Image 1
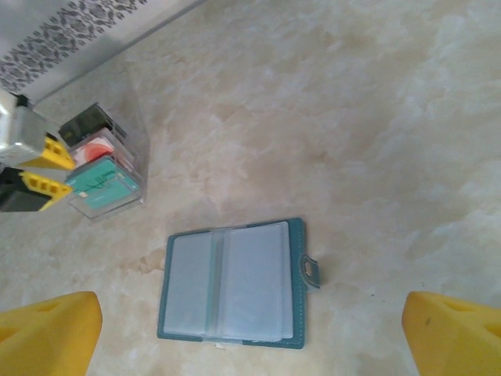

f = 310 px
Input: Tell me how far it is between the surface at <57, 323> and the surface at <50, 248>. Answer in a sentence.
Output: The 3D distance between the surface at <57, 323> and the surface at <50, 248> comes to 0.487 m.
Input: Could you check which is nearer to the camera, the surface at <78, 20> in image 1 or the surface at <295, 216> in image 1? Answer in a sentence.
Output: Comparing the surface at <78, 20> in image 1 and the surface at <295, 216> in image 1, the smaller distance from the camera belongs to the surface at <295, 216> in image 1.
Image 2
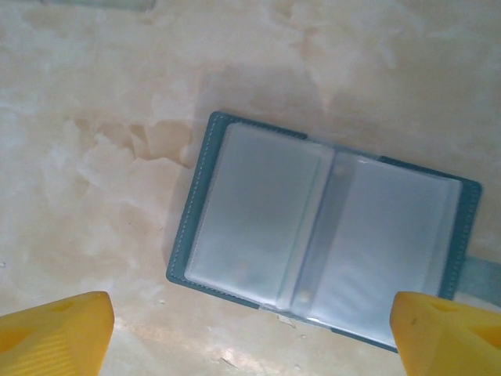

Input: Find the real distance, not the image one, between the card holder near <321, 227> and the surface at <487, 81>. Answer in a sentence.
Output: As the crow flies, the card holder near <321, 227> to the surface at <487, 81> is 0.130 m.
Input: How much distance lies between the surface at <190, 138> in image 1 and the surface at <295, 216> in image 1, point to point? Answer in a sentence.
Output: The surface at <190, 138> in image 1 and the surface at <295, 216> in image 1 sit about 0.188 m from each other.
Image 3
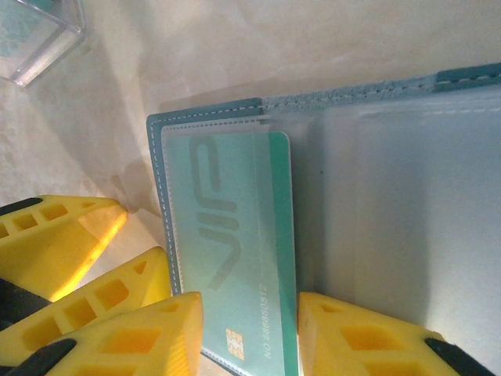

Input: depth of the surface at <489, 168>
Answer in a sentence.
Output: Looking through the camera, the surface at <489, 168> is about 0.062 m away.
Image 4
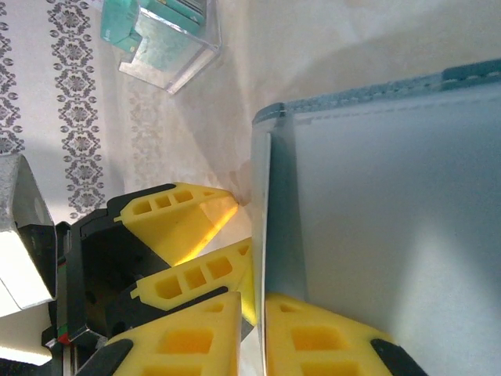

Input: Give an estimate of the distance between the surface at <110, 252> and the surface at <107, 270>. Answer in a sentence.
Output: The direct distance between the surface at <110, 252> and the surface at <107, 270> works out to 0.010 m.
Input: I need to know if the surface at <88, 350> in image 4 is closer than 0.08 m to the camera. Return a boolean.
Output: False
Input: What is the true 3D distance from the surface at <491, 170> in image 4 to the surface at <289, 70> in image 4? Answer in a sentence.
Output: The straight-line distance between the surface at <491, 170> in image 4 and the surface at <289, 70> in image 4 is 0.087 m.
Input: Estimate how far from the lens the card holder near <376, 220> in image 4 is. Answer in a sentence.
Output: In camera coordinates, the card holder near <376, 220> in image 4 has a depth of 0.092 m.
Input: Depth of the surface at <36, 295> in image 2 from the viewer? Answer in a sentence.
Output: The surface at <36, 295> in image 2 lies at roughly 0.189 m from the camera.
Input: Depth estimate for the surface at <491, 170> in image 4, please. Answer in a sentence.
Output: The camera's distance to the surface at <491, 170> in image 4 comes out to 0.067 m.
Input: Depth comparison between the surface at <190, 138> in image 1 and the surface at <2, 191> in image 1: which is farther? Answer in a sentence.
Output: Seen from the camera, of the surface at <190, 138> in image 1 and the surface at <2, 191> in image 1 the further one is the surface at <190, 138> in image 1.
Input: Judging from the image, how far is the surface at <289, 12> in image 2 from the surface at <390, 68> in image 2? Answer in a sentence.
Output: The surface at <390, 68> in image 2 lies at a distance from the surface at <289, 12> in image 2 of about 0.070 m.
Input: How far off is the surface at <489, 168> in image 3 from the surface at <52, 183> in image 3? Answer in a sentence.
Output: The estimated distance from the surface at <489, 168> in image 3 to the surface at <52, 183> in image 3 is 0.250 m.
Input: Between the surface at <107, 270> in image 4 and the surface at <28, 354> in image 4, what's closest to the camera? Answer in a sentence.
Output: Between the surface at <107, 270> in image 4 and the surface at <28, 354> in image 4, the lens is nearest to the surface at <28, 354> in image 4.
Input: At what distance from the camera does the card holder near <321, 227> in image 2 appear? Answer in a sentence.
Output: From the lens, the card holder near <321, 227> in image 2 is about 0.171 m away.
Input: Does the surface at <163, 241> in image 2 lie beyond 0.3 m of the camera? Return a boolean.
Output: False
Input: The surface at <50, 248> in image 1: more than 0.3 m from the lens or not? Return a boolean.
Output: True
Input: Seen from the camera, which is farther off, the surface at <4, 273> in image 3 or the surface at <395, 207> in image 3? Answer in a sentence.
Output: Of the two, the surface at <4, 273> in image 3 and the surface at <395, 207> in image 3, the farther is the surface at <4, 273> in image 3.
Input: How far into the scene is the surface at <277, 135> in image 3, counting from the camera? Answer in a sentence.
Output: Seen from the camera, the surface at <277, 135> in image 3 lies at a depth of 0.082 m.
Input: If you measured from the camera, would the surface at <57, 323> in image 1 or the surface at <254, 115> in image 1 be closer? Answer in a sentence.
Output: Looking at the surface at <57, 323> in image 1 and the surface at <254, 115> in image 1, what sits nearer the lens is the surface at <57, 323> in image 1.
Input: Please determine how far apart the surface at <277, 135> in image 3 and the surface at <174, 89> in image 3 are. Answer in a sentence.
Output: A string stretched from the surface at <277, 135> in image 3 to the surface at <174, 89> in image 3 would measure 0.059 m.
